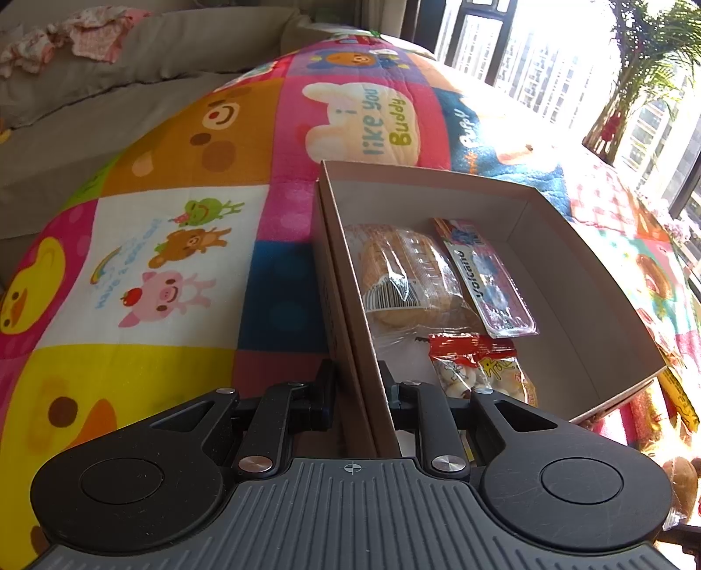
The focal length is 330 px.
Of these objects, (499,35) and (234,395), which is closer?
(234,395)

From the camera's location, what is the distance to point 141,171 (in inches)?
11.15

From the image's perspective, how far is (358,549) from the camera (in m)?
0.039

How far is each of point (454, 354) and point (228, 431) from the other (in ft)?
0.426

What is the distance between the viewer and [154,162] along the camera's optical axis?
28.7 centimetres

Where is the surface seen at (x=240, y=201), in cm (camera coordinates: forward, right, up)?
(29.1, -10.6, 8.4)

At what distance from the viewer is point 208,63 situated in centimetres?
88.9

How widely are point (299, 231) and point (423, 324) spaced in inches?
5.22

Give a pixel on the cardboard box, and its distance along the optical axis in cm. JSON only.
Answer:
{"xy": [346, 307], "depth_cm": 13.2}

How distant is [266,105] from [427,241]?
0.253m

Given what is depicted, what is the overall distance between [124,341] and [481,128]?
0.444m

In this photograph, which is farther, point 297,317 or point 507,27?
point 507,27

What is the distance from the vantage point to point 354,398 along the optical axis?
0.379 ft

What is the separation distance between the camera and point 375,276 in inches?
7.17

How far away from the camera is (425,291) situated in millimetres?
179

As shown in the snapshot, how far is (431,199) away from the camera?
0.809 ft

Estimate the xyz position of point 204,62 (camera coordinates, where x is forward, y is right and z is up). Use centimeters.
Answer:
(88.3, -53.2, 81.9)
